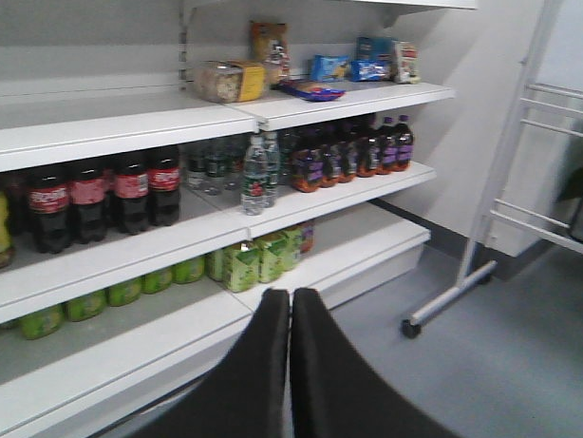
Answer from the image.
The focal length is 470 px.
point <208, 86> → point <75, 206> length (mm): 435
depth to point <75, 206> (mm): 1033
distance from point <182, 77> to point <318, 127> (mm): 438
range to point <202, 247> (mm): 1148
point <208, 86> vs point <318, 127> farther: point <318, 127>
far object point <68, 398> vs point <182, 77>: point <182, 77>
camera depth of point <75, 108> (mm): 1044
